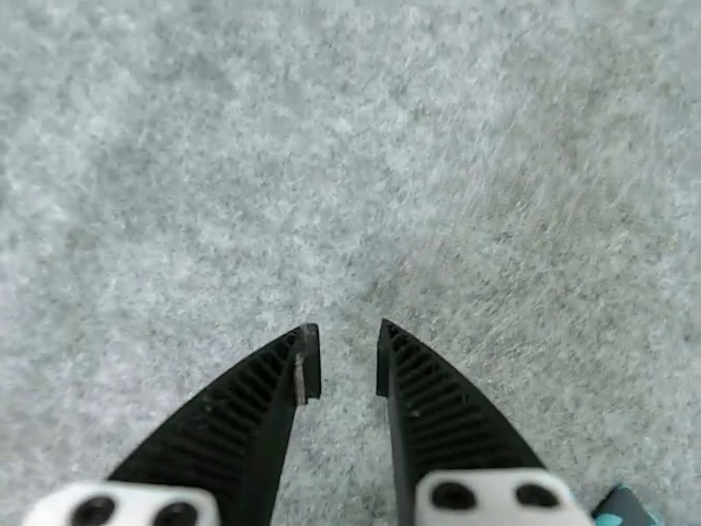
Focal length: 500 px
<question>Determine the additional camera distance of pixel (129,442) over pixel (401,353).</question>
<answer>0.032m.</answer>
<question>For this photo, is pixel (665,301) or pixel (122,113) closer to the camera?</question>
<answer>Pixel (122,113).</answer>
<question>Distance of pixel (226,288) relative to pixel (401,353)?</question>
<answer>0.057m.</answer>
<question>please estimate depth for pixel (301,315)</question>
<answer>0.150m.</answer>
